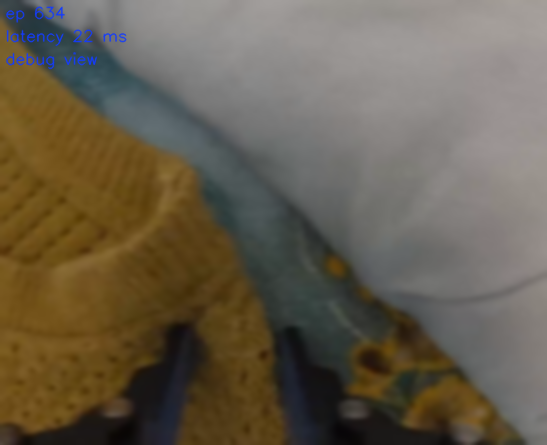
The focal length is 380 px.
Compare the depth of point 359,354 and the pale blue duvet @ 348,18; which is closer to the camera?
the pale blue duvet @ 348,18
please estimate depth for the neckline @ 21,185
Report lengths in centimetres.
9.3 cm
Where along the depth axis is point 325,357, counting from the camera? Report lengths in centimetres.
11.0 cm
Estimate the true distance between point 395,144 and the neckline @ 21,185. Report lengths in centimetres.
10.1 cm
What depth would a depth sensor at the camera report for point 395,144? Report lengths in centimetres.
7.3 cm
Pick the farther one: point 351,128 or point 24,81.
point 24,81
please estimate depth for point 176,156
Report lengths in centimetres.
9.9 cm
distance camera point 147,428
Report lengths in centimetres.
6.9 cm
